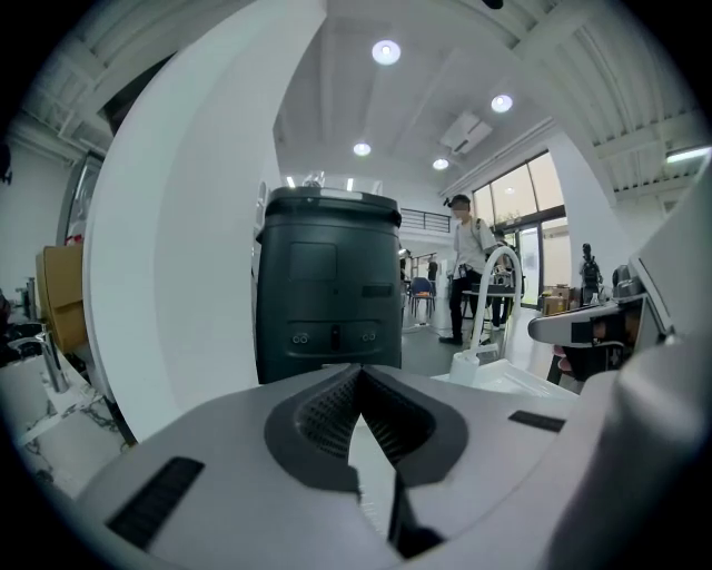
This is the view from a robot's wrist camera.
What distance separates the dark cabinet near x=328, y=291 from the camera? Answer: 0.53 meters
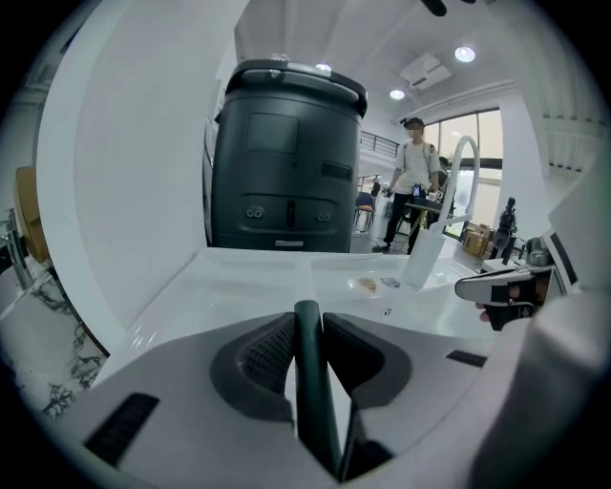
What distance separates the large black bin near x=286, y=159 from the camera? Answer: 0.39 meters
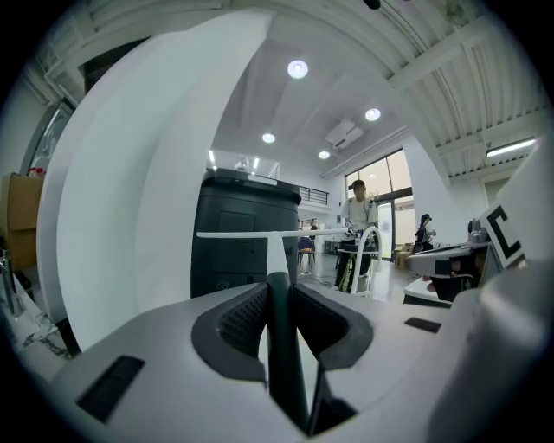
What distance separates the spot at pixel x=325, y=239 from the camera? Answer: 6.05 meters
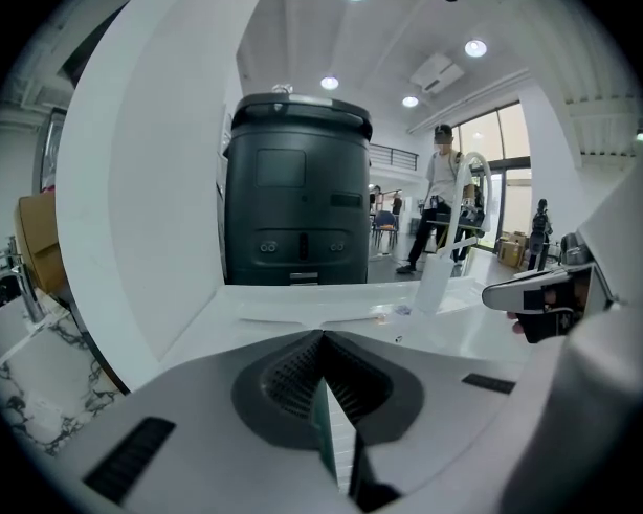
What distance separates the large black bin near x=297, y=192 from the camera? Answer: 0.46 meters
